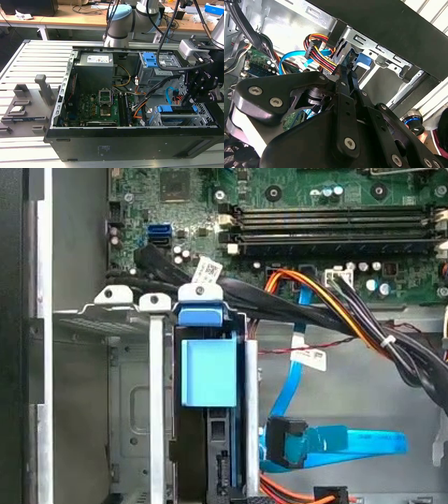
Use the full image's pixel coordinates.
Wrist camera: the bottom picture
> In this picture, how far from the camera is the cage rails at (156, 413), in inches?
6.7 inches
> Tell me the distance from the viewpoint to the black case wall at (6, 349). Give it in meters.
0.152 meters
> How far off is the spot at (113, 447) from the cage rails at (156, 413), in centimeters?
17.0 centimeters
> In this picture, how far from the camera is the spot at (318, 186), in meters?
0.316 meters
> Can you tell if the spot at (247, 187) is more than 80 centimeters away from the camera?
No
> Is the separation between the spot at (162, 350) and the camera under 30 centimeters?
Yes
